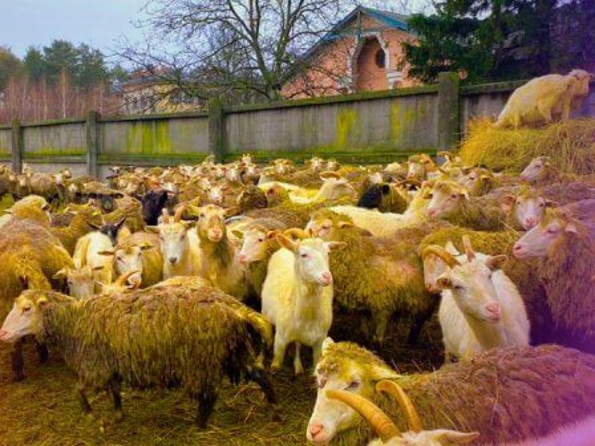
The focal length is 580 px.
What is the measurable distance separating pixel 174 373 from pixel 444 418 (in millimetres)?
1787

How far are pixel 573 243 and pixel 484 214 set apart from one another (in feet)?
6.75

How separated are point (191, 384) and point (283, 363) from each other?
117cm

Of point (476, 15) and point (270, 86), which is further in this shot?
point (270, 86)

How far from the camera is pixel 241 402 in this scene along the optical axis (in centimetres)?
405

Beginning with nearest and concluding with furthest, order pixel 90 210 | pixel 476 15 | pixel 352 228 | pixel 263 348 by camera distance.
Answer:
pixel 263 348
pixel 352 228
pixel 90 210
pixel 476 15

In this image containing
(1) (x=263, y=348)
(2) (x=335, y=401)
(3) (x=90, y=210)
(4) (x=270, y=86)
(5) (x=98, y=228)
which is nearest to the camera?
(2) (x=335, y=401)

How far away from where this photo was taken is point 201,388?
370 cm

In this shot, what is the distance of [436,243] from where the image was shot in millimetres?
5001

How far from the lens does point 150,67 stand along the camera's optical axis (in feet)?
59.9

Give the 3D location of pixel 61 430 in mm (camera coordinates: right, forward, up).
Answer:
(-1544, 3704, -1363)

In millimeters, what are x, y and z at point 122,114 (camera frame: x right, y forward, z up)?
(-6010, 19600, 3726)

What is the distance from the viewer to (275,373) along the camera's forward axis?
4476 millimetres

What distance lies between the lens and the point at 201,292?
3940 mm

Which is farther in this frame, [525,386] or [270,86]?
[270,86]

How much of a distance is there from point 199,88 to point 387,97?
28.4ft

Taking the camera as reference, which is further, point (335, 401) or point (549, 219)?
point (549, 219)

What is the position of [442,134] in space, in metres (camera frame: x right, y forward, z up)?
(2.53, 10.39, 1.55)

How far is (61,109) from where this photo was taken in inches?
744

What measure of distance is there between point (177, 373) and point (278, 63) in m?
15.7

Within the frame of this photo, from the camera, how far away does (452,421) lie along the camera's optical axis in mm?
2616

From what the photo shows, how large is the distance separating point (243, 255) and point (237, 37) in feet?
47.2

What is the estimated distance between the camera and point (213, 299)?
3.89 metres
